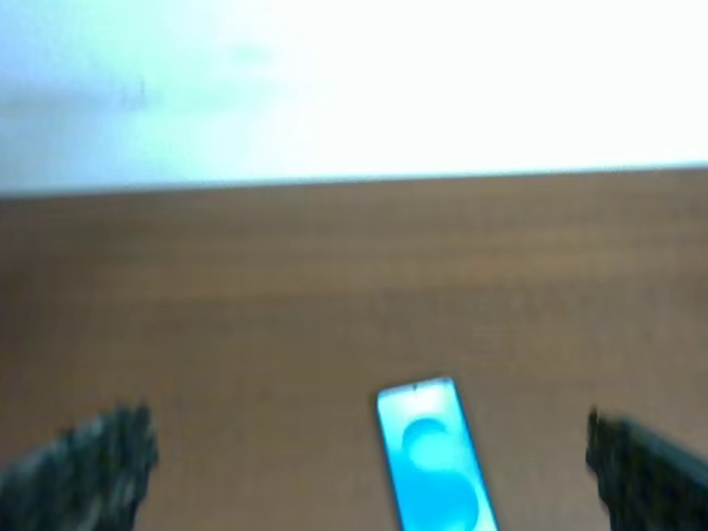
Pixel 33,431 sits 43 cm from the camera.
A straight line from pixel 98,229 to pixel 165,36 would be 22 cm long.
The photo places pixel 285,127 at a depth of 52 cm.
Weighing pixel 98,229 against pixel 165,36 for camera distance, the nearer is pixel 165,36.
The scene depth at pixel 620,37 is 42 cm.
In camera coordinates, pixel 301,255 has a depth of 51 cm.
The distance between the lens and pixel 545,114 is 50 cm.
